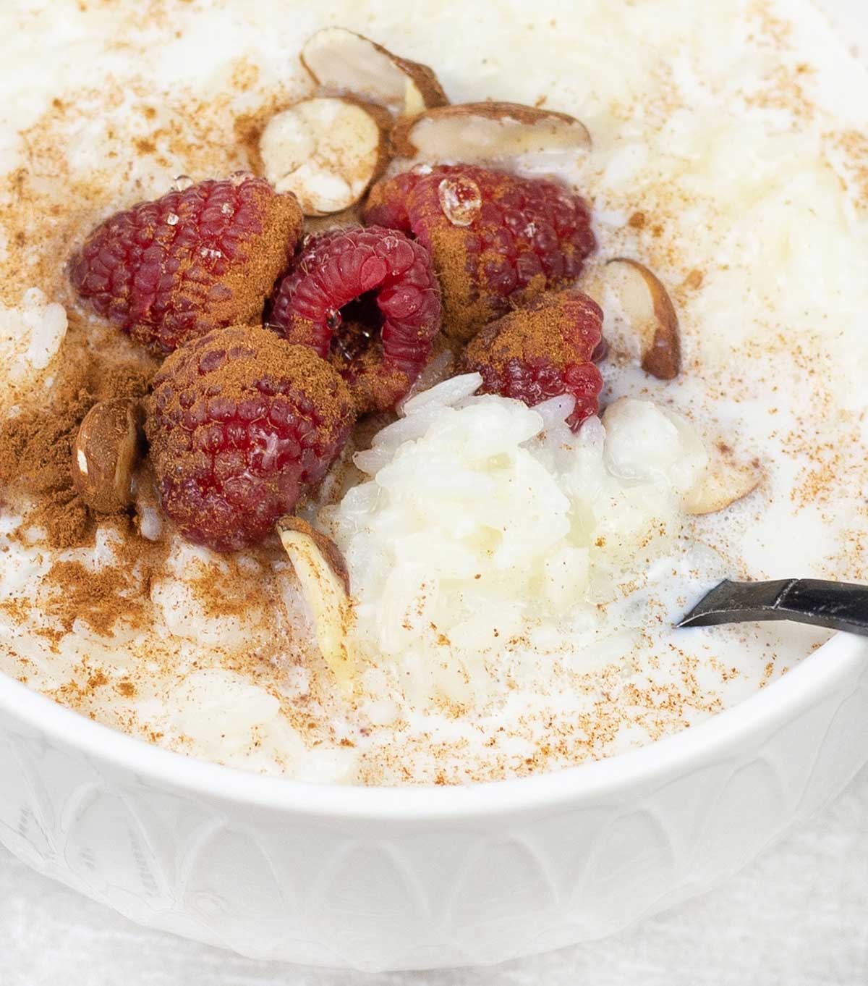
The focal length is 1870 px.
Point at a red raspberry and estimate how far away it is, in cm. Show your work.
Position in the image: (487, 236)
Opposite edges: (369, 202), (581, 263)
Size in pixels = √((581 - 369)² + (263 - 202)²) = 221 px
Physical size ≈ 2.2 cm
Depth = focal length · physical size / size in pixels = 1870 · 2.2 / 221 = 18.6 cm
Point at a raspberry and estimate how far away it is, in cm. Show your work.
Position in the image: (189, 259)
Opposite edges: (83, 297), (299, 218)
Size in pixels = √((299 - 83)² + (297 - 218)²) = 230 px
Physical size ≈ 2.2 cm
Depth = focal length · physical size / size in pixels = 1870 · 2.2 / 230 = 17.9 cm
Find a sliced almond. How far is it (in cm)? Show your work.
Position in the image: (487, 132)
Opposite edges: (392, 136), (585, 130)
Size in pixels = √((585 - 392)² + (136 - 130)²) = 193 px
Physical size ≈ 2.0 cm
Depth = focal length · physical size / size in pixels = 1870 · 2.0 / 193 = 19.4 cm
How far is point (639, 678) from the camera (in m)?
0.17
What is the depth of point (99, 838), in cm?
15.6
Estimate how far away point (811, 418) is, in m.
0.18
